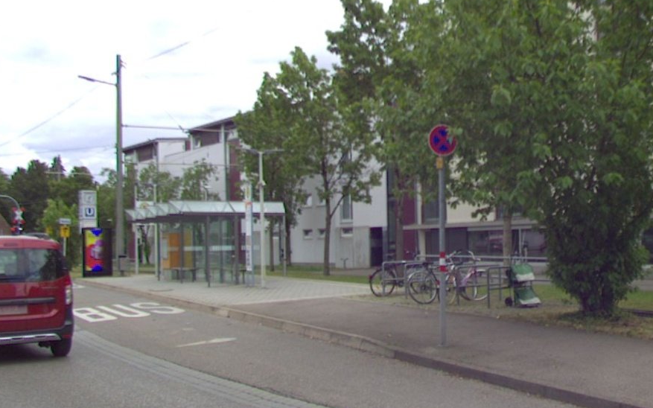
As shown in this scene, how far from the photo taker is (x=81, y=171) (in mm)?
81593

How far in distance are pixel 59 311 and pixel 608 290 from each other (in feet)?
26.4

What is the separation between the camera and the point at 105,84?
1440 inches

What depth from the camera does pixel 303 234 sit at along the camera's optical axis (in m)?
50.8

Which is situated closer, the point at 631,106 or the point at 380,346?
the point at 380,346

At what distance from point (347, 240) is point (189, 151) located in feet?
78.9

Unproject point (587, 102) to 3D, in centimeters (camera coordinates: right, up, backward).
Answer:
(318, 121, -883)

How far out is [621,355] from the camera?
27.8 feet

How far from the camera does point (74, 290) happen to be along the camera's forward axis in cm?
1046

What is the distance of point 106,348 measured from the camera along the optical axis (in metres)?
12.6

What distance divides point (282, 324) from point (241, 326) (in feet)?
3.83

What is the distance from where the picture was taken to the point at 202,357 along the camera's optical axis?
35.7 ft

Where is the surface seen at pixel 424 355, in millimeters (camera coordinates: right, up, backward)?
(1264, -1888, -9374)

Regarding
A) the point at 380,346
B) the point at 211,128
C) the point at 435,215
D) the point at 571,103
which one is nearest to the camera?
the point at 571,103

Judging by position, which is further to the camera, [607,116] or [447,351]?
[607,116]

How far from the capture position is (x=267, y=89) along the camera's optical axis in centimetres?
3457

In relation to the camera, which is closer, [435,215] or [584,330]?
[584,330]

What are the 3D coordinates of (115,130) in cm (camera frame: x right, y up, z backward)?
(-984, 332, -3669)

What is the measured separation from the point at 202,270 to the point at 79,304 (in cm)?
1694

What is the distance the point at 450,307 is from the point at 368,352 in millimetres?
4521

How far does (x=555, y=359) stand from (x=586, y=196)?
3516mm

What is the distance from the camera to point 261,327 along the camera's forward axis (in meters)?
13.9

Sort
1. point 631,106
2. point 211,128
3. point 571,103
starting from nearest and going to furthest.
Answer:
point 571,103
point 631,106
point 211,128
